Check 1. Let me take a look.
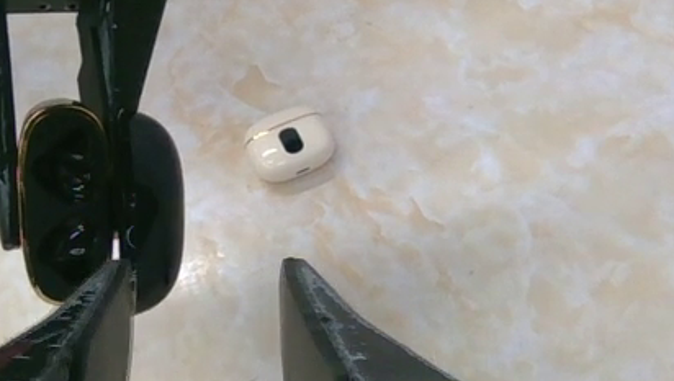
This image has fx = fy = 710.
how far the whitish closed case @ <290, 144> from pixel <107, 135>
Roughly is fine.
~257 millimeters
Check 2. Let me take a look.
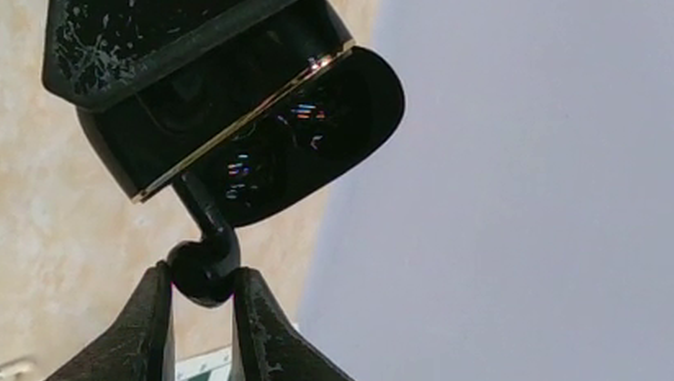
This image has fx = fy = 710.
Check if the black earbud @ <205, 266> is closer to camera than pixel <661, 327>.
Yes
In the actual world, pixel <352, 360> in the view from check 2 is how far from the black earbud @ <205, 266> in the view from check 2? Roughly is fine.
~664 millimeters
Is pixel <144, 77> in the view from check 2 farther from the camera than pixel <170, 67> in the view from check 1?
No
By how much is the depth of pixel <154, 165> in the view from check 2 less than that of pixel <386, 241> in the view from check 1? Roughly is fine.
305 millimeters
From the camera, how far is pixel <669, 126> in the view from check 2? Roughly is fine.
~627 millimeters
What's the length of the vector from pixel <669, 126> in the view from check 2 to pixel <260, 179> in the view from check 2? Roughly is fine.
~559 millimeters
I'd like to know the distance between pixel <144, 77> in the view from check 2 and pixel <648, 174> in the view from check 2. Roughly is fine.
~599 millimeters
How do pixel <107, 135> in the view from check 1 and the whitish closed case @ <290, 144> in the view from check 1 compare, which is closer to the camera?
Pixel <107, 135> in the view from check 1
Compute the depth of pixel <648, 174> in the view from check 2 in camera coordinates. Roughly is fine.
~638 millimeters
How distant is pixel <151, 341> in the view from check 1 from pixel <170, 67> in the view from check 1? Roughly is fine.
~204 millimeters
